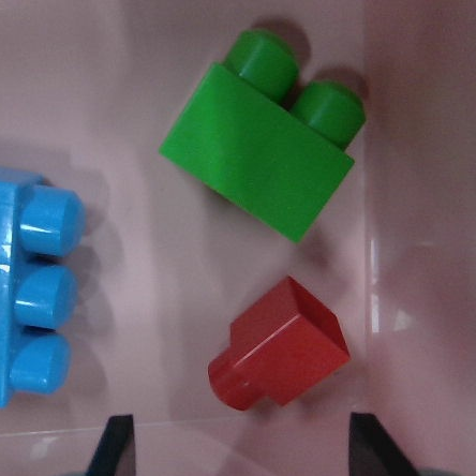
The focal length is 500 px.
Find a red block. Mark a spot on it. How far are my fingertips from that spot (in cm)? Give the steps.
Where the fingertips would meet: at (240, 436), depth ~ 16.0 cm
Red block: at (288, 343), depth ~ 19.7 cm
Forward = object depth - fingertip depth = 19.7 - 16.0 = 3.7 cm
Right of the fingertips ~ 2.2 cm
Down from the fingertips ~ -2.3 cm
Straight-line distance = sqrt(forward**2 + right**2 + down**2) = sqrt(3.7**2 + 2.2**2 + (-2.3)**2) = 4.9 cm
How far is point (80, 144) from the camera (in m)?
0.212
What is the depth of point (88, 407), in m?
0.244
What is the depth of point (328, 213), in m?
0.220
